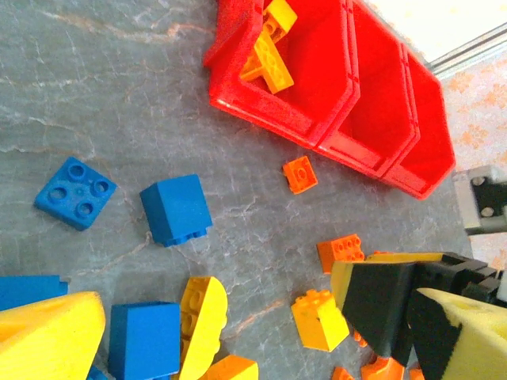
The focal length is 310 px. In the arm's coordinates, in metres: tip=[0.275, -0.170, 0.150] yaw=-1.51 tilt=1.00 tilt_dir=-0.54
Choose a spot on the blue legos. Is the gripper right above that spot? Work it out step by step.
Blue legos: pixel (176, 209)
Where the gripper would land: (121, 300)
Error right in the image ≈ 0.024 m
Error up in the image ≈ 0.056 m
Image right, in the arm's axes = (cos(yaw), sin(yaw)) = (cos(-1.51), sin(-1.51)) = (0.061, -0.998)
Image up, in the arm's axes = (-sin(yaw), cos(yaw)) = (0.998, 0.061)
Move = error right * image right + error up * image up = 0.024 * (0.061, -0.998) + 0.056 * (0.998, 0.061) = (0.057, -0.021) m
New position = tip + move = (0.275, -0.170) + (0.057, -0.021) = (0.332, -0.191) m
Length of the move = sqrt(0.057^2 + (-0.021)^2) = 0.061 m
Lined up (within 0.02 m)? 0.061 >= 0.02, so no
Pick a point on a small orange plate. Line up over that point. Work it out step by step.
Small orange plate: pixel (300, 174)
Where the gripper would land: (121, 300)
Error right in the image ≈ 0.171 m
Error up in the image ≈ 0.122 m
Image right, in the arm's axes = (cos(yaw), sin(yaw)) = (cos(-1.51), sin(-1.51)) = (0.061, -0.998)
Image up, in the arm's axes = (-sin(yaw), cos(yaw)) = (0.998, 0.061)
Move = error right * image right + error up * image up = 0.171 * (0.061, -0.998) + 0.122 * (0.998, 0.061) = (0.132, -0.163) m
New position = tip + move = (0.275, -0.170) + (0.132, -0.163) = (0.407, -0.333) m
Length of the move = sqrt(0.132^2 + (-0.163)^2) = 0.210 m
Lined up already (within 0.02 m)? 0.210 >= 0.02, so no
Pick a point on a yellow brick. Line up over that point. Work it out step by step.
Yellow brick: pixel (319, 320)
Where the gripper would land: (121, 300)
Error right in the image ≈ 0.163 m
Error up in the image ≈ -0.019 m
Image right, in the arm's axes = (cos(yaw), sin(yaw)) = (cos(-1.51), sin(-1.51)) = (0.061, -0.998)
Image up, in the arm's axes = (-sin(yaw), cos(yaw)) = (0.998, 0.061)
Move = error right * image right + error up * image up = 0.163 * (0.061, -0.998) + (-0.019) * (0.998, 0.061) = (-0.009, -0.164) m
New position = tip + move = (0.275, -0.170) + (-0.009, -0.164) = (0.266, -0.334) m
Length of the move = sqrt((-0.009)^2 + (-0.164)^2) = 0.164 m
Lined up already (within 0.02 m)? 0.164 >= 0.02, so no
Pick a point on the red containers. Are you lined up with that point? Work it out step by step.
Red containers: pixel (372, 119)
Where the gripper would land: (121, 300)
Error right in the image ≈ 0.283 m
Error up in the image ≈ 0.215 m
Image right, in the arm's axes = (cos(yaw), sin(yaw)) = (cos(-1.51), sin(-1.51)) = (0.061, -0.998)
Image up, in the arm's axes = (-sin(yaw), cos(yaw)) = (0.998, 0.061)
Move = error right * image right + error up * image up = 0.283 * (0.061, -0.998) + 0.215 * (0.998, 0.061) = (0.232, -0.269) m
New position = tip + move = (0.275, -0.170) + (0.232, -0.269) = (0.507, -0.439) m
Length of the move = sqrt(0.232^2 + (-0.269)^2) = 0.355 m
Lined up (within 0.02 m)? 0.355 >= 0.02, so no
